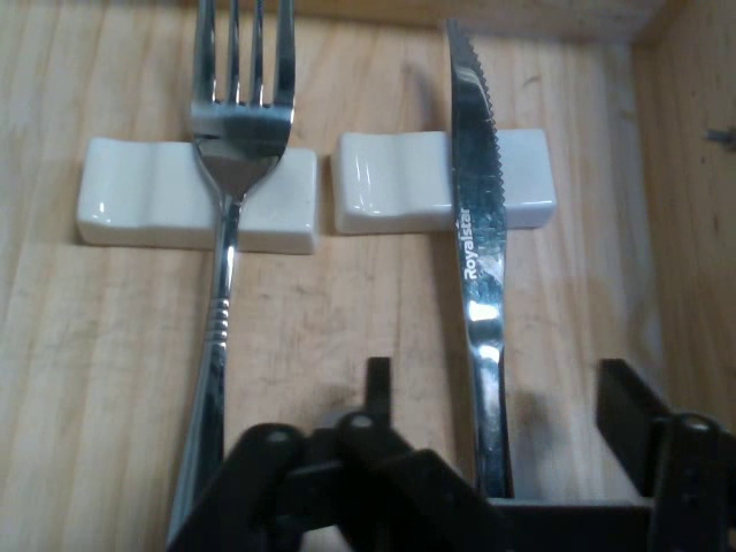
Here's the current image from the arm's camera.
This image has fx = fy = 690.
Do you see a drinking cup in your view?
No, there is no drinking cup in view.
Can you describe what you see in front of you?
A shiny metal fork and a serrated knife each lie on a white glossy rest on a pale wooden surface, with black gripper parts at the bottom of the view.
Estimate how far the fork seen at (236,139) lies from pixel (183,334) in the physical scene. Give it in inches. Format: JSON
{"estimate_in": 2.5}
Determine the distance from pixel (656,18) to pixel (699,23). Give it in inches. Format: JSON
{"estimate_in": 0.9}
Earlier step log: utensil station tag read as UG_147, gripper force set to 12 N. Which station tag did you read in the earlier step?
UG_147
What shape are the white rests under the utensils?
They are roughly rectangular blocks with a shallow dip along the top.
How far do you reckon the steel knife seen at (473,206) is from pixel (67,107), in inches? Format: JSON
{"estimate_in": 5.8}
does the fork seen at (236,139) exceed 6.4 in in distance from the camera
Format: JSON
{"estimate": true}
